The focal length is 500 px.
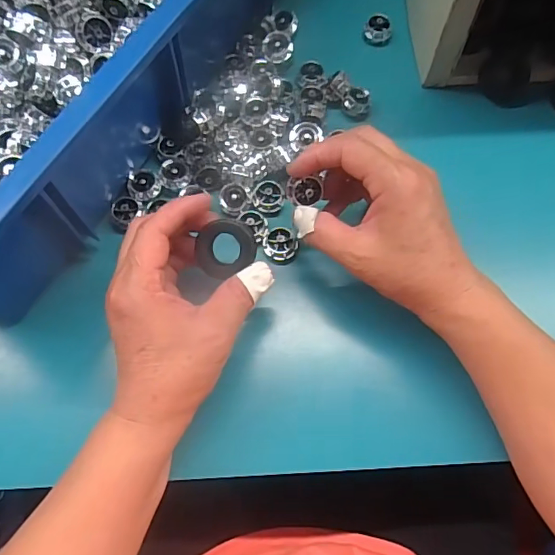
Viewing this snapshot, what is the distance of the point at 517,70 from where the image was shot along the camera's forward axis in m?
0.42

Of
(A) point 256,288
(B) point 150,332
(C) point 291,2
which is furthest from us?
(C) point 291,2

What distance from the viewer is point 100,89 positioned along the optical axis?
0.960 ft

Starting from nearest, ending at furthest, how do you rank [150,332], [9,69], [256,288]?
[150,332] → [256,288] → [9,69]

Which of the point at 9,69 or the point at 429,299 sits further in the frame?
the point at 9,69

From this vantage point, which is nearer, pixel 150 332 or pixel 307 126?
pixel 150 332

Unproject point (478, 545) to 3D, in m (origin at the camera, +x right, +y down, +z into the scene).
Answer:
(0.180, 0.239, 0.444)

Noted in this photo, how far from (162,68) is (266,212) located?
0.12m

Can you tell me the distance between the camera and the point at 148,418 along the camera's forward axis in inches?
10.80

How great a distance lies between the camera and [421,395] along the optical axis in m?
0.32

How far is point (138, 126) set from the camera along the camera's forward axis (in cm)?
37.5

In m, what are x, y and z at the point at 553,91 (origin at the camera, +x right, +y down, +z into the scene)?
(0.238, -0.160, 0.428)

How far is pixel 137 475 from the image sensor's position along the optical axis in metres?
0.27

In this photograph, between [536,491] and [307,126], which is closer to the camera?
[536,491]

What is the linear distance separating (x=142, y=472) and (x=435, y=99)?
0.38 meters

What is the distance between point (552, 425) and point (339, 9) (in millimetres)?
405

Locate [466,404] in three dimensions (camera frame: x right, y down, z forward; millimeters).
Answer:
(118, 80, 311)

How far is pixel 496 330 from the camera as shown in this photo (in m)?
0.28

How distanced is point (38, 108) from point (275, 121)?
17.1 centimetres

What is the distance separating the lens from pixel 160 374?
27.2cm

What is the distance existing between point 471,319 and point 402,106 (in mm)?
245

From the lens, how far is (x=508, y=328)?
0.29 meters
